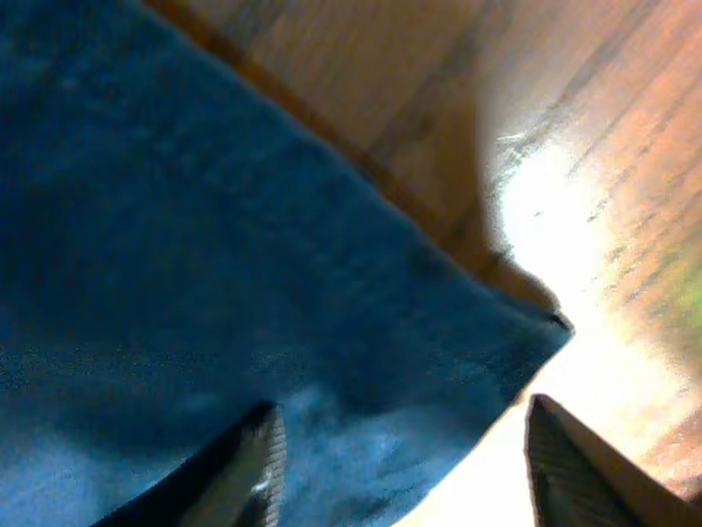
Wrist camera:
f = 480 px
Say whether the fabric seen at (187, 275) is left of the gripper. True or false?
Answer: true
